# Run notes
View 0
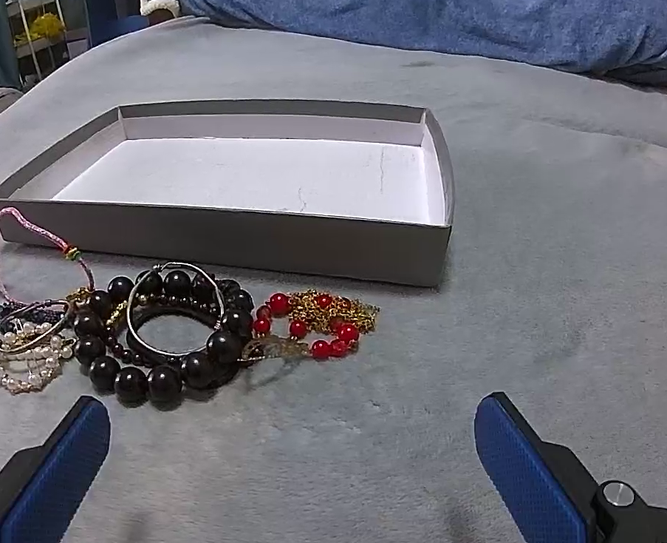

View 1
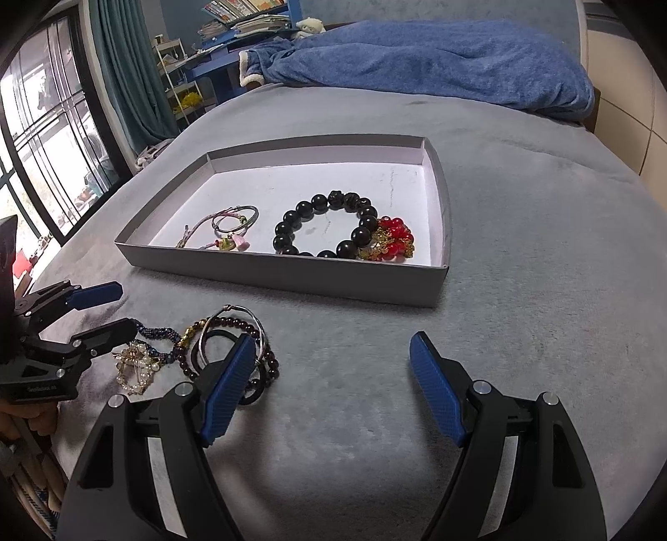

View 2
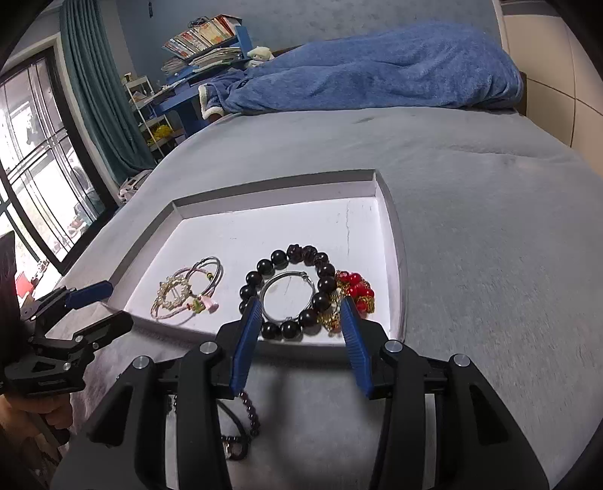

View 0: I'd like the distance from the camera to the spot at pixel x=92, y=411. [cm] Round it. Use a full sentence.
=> From the look of it, the spot at pixel x=92, y=411 is 10 cm from the camera.
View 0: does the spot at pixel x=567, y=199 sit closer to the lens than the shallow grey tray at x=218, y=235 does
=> No.
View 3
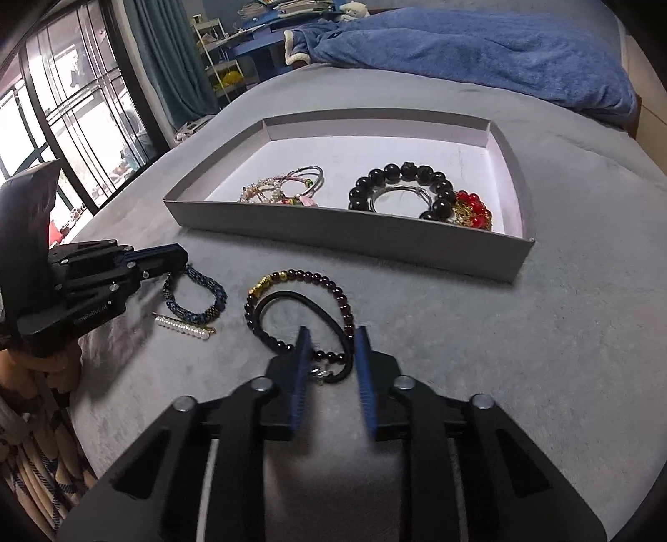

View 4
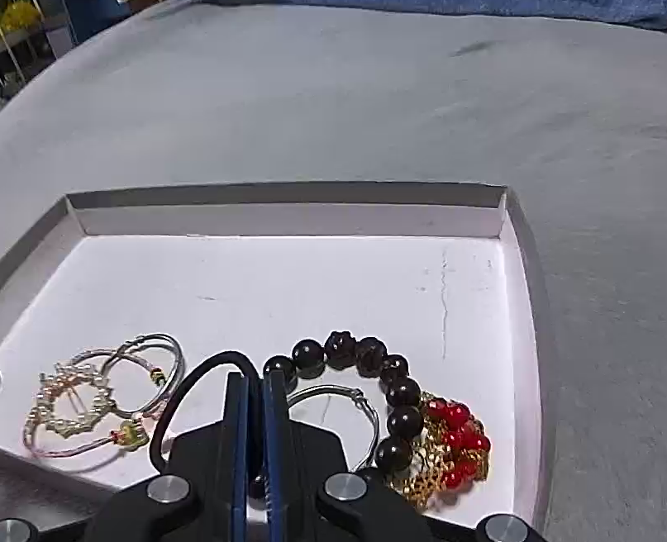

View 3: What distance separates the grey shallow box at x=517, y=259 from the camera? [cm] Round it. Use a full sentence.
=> The grey shallow box at x=517, y=259 is at a depth of 11 cm.
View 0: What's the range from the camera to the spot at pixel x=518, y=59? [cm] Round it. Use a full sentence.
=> Looking through the camera, the spot at pixel x=518, y=59 is about 84 cm away.
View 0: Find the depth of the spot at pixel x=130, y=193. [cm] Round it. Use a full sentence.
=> From the lens, the spot at pixel x=130, y=193 is about 31 cm away.
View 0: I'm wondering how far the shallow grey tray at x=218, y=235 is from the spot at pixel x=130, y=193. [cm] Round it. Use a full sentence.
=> In the real scene, the spot at pixel x=130, y=193 and the shallow grey tray at x=218, y=235 are separated by 13 cm, point to point.
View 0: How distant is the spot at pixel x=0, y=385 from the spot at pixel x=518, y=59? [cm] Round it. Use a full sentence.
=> The spot at pixel x=518, y=59 and the spot at pixel x=0, y=385 are 101 cm apart.
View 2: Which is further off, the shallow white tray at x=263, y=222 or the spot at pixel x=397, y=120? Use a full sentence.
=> Seen from the camera, of the shallow white tray at x=263, y=222 and the spot at pixel x=397, y=120 the further one is the spot at pixel x=397, y=120.
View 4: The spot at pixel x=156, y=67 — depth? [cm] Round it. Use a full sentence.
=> Measured from the camera, the spot at pixel x=156, y=67 is 65 cm away.
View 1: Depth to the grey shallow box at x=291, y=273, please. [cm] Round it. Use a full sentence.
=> The estimated depth of the grey shallow box at x=291, y=273 from the camera is 15 cm.
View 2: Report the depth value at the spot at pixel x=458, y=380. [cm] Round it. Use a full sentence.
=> From the lens, the spot at pixel x=458, y=380 is about 5 cm away.
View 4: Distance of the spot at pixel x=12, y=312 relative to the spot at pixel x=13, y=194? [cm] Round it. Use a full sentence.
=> Between the spot at pixel x=13, y=194 and the spot at pixel x=12, y=312, the distance is 21 cm.
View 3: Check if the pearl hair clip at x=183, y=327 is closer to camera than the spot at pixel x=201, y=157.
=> Yes.
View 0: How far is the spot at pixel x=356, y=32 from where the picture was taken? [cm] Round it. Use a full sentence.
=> The camera depth at the spot at pixel x=356, y=32 is 94 cm.
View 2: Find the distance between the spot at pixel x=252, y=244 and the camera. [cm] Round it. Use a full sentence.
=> The spot at pixel x=252, y=244 sits 24 cm from the camera.
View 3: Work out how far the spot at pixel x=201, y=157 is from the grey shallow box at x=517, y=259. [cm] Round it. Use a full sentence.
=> The Euclidean distance from the spot at pixel x=201, y=157 to the grey shallow box at x=517, y=259 measures 45 cm.
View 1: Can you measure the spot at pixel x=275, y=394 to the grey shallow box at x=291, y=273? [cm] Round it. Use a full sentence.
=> From the spot at pixel x=275, y=394 to the grey shallow box at x=291, y=273 it is 7 cm.
